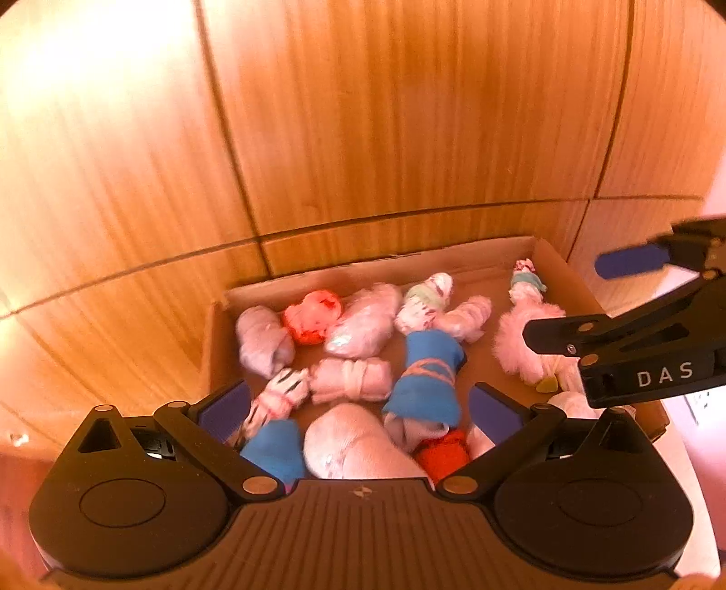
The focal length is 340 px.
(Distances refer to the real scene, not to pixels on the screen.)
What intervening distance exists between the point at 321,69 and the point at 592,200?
0.290m

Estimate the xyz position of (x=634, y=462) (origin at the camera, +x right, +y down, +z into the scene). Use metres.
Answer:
(0.062, 0.034, 0.055)

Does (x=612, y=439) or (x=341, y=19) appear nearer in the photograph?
(x=612, y=439)

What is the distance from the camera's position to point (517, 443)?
0.074 meters

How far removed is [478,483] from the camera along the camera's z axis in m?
0.061

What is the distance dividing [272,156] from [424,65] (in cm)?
11.9

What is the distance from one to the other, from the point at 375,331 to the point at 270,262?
10.5 cm

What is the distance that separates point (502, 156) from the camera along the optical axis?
0.237 m

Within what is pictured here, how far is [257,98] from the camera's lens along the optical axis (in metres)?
0.178

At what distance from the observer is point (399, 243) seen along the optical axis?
0.283 m

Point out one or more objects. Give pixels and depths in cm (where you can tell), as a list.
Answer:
- orange roll [313,315]: 25.0 cm
- wooden wardrobe [408,113]
- large pale pink roll [354,443]: 17.1 cm
- pale lilac roll [261,341]: 23.9 cm
- shallow cardboard box [551,261]: 26.4 cm
- pink band [433,363]

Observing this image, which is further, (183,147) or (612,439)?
(183,147)

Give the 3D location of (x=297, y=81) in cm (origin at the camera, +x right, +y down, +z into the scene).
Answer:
(-4.1, -14.3, 17.5)

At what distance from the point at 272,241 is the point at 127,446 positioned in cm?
21.5

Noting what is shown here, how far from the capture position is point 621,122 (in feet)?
0.711

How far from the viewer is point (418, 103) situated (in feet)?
0.665

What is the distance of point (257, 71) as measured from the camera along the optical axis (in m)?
0.164

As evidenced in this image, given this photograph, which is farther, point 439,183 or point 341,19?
point 439,183
